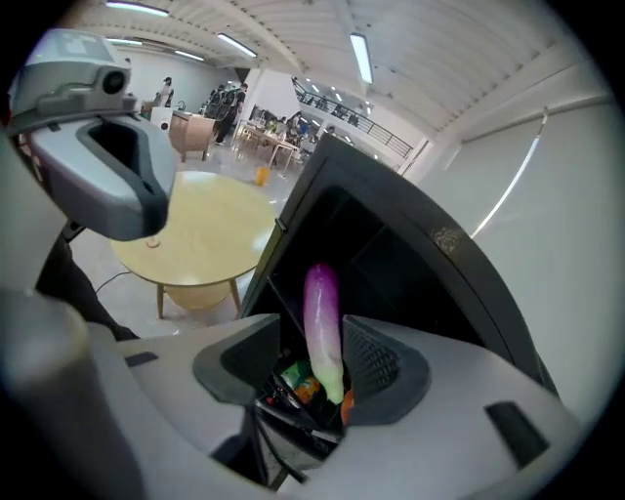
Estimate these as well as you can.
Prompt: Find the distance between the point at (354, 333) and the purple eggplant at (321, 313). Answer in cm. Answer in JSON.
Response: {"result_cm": 7.1}

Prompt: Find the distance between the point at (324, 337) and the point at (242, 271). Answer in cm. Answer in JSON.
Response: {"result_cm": 29.1}

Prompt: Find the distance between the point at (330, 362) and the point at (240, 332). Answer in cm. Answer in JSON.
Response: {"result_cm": 11.6}

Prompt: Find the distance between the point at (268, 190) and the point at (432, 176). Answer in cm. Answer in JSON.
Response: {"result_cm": 280.2}

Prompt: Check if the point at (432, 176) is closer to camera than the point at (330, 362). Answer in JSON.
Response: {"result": false}

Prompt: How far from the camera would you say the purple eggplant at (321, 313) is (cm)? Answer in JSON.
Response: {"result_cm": 15.0}

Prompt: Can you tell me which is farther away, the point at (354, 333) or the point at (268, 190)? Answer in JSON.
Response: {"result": "point at (268, 190)"}

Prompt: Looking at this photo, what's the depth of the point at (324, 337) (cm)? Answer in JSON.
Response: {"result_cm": 13.9}

